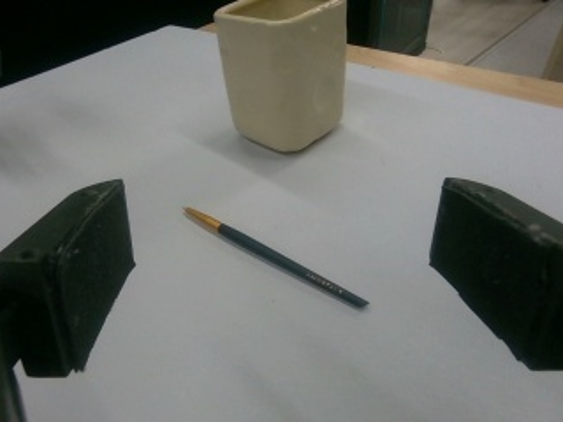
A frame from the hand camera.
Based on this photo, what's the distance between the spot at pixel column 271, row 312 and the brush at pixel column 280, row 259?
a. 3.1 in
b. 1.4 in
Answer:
b.
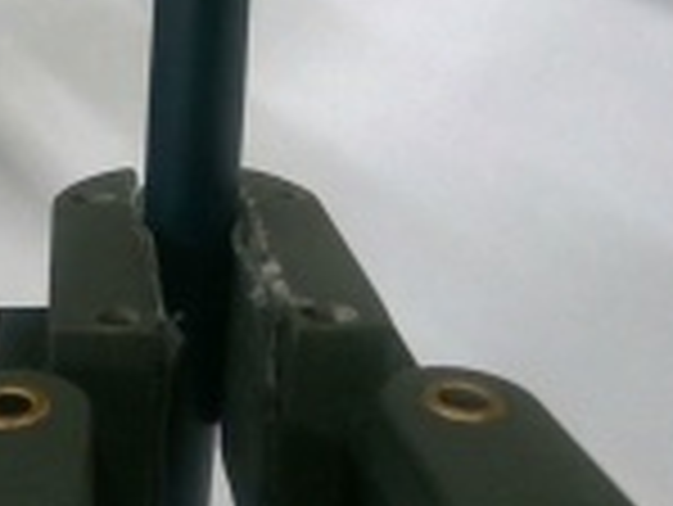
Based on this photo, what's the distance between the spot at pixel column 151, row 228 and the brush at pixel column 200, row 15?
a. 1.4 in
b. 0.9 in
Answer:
b.
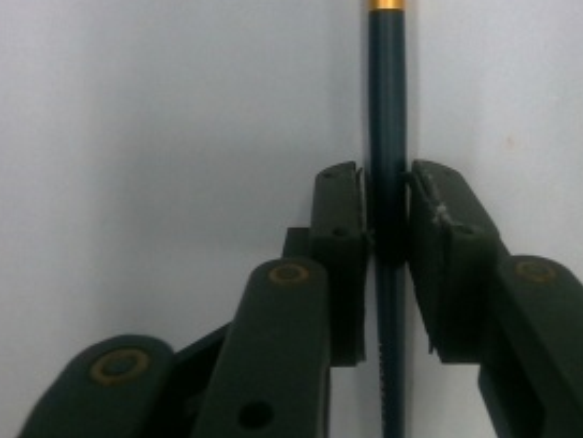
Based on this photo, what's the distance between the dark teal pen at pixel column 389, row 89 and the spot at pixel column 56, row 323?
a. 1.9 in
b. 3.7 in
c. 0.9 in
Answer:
b.
